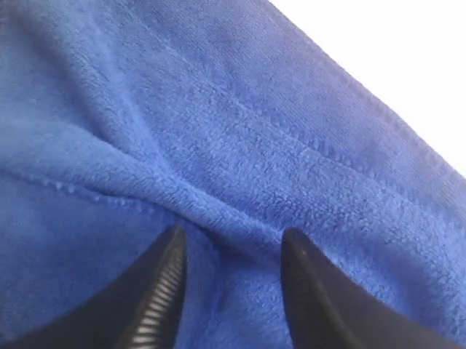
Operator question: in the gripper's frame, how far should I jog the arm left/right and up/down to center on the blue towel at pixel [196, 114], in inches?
Move the gripper 0.5 inches left and 1.5 inches up.
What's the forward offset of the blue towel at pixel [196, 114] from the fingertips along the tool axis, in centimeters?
Roughly 3.5 centimeters.
